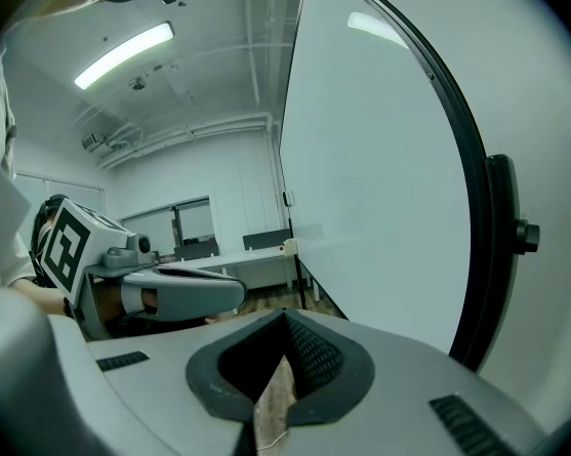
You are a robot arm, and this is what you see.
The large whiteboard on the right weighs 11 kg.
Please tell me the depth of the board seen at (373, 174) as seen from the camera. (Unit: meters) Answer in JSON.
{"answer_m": 0.24}
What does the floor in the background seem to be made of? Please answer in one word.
Wood
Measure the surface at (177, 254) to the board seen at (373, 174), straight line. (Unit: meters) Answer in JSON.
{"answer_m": 2.88}
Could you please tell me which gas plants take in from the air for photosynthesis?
Plants take in carbon dioxide for photosynthesis.
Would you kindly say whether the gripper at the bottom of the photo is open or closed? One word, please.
Open
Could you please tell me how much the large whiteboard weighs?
11 kg
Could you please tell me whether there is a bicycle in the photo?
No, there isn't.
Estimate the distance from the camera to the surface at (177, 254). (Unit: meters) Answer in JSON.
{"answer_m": 2.27}
